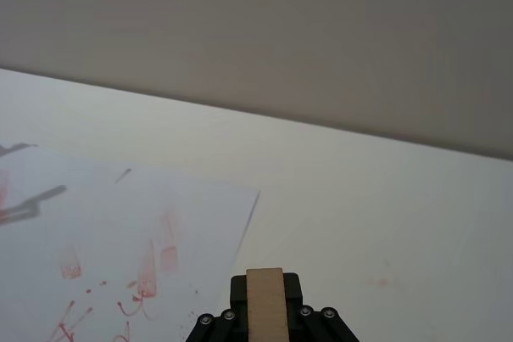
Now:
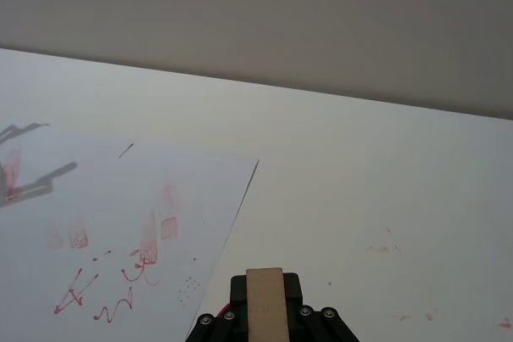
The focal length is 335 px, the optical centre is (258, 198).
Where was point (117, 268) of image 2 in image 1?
[113, 301]
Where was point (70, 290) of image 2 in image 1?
[60, 325]
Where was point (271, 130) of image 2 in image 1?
[270, 161]
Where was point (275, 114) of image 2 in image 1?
[273, 145]
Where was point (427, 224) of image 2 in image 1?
[426, 260]
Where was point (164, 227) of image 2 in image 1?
[163, 257]
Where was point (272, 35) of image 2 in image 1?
[273, 70]
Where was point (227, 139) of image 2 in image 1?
[227, 169]
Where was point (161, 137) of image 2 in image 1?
[159, 163]
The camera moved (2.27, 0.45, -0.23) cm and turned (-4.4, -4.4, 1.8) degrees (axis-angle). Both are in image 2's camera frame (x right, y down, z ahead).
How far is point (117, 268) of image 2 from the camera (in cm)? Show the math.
Match in image 1: (113, 301)
Lens distortion: small
Corrected for the turn = (113, 301) rotated by (4.4, 4.4, -1.8) degrees = (148, 275)
Disparity in x = 148 − 117 = 31 px
Pixels from centre = 148 − 258 = -110 px
Depth = (focal length × move right − pixels from centre × move ahead) / disparity = (335 × 2.27 − (-110) × (-0.23)) / 31 = (760.45 − 25.3) / 31 = 735.15 / 31 = 23.7 cm
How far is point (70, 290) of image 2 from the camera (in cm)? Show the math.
Match in image 1: (60, 325)
Lens distortion: small
Corrected for the turn = (60, 325) rotated by (4.4, 4.4, -1.8) degrees = (101, 297)
Disparity in x = 101 − 70 = 31 px
Pixels from centre = 101 − 258 = -157 px
Depth = (focal length × move right − pixels from centre × move ahead) / disparity = (335 × 2.27 − (-157) × (-0.23)) / 31 = (760.45 − 36.11) / 31 = 724.34 / 31 = 23.4 cm
